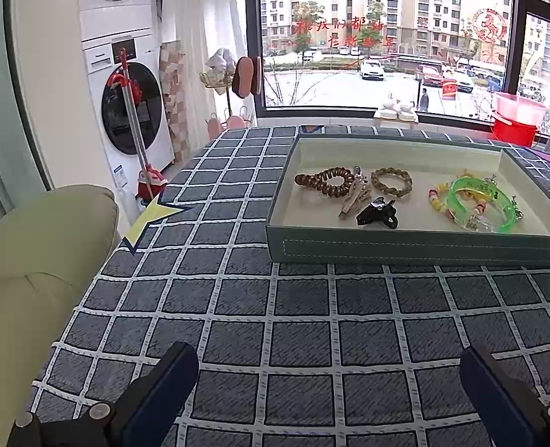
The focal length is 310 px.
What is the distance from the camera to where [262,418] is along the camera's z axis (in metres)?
0.14

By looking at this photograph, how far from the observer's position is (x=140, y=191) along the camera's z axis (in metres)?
1.43

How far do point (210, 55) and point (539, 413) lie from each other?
2102mm

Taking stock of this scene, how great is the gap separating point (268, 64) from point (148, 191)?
4.070ft

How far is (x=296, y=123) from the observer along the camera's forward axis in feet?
6.85

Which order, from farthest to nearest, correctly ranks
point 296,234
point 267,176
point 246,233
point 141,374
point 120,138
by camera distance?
point 120,138 → point 267,176 → point 246,233 → point 296,234 → point 141,374

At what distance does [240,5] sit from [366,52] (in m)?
0.88

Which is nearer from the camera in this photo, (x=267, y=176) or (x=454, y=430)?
(x=454, y=430)

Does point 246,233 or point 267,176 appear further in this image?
point 267,176

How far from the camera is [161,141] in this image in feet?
5.76

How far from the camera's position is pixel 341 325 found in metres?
0.19

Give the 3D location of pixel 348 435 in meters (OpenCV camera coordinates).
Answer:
(0.034, 0.109, 0.131)

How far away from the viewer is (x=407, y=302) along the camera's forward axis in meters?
0.20

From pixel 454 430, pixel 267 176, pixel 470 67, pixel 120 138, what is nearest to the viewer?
pixel 454 430

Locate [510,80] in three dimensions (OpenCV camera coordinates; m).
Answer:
(1.517, -1.038, 1.513)

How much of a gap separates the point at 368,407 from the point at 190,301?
0.15 meters

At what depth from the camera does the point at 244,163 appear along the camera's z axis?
0.42 m

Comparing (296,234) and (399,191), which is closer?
(296,234)

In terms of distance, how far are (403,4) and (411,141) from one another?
1.84m

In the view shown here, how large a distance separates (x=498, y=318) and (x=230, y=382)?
0.614 ft

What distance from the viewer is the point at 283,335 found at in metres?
0.19

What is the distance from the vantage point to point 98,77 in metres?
1.16

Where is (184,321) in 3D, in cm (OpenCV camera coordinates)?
(-6.6, 6.8, 20.9)
